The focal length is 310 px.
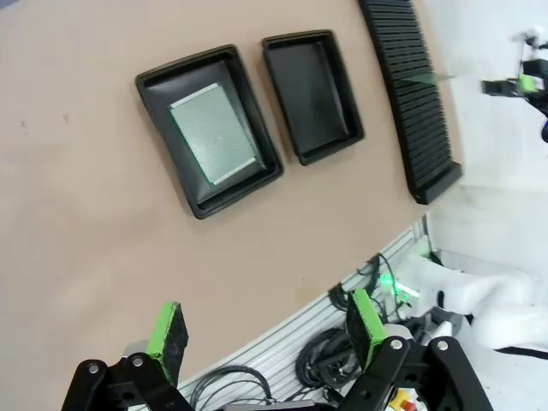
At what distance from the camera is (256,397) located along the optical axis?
672 mm

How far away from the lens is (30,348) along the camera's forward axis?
11.61 inches

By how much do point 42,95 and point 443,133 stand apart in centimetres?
75.6

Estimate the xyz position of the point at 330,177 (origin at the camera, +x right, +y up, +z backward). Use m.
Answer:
(0.093, 0.052, -0.501)

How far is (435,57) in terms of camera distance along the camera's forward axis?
2.056 ft

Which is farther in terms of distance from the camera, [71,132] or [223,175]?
[223,175]

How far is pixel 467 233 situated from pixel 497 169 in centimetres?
49.9

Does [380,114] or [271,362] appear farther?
[271,362]

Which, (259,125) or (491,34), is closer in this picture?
(259,125)

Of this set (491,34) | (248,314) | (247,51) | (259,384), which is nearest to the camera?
(247,51)

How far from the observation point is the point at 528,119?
114.8 centimetres

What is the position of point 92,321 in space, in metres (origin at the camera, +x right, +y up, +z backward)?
(-0.239, -0.147, -0.341)

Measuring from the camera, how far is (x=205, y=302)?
420 mm

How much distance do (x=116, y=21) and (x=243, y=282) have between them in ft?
1.32

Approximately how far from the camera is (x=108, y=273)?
34.8 cm

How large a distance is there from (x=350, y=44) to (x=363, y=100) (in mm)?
106

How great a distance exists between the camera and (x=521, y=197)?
1331mm

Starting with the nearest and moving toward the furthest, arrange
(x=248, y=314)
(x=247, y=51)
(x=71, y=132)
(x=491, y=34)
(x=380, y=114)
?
(x=71, y=132) < (x=247, y=51) < (x=248, y=314) < (x=380, y=114) < (x=491, y=34)

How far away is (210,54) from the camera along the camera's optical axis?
34.9 centimetres

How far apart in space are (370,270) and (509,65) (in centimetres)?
133.4

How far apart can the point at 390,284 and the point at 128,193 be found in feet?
2.40

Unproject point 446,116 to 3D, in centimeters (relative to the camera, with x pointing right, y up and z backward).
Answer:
(43.0, 23.0, -66.3)

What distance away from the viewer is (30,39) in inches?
9.83
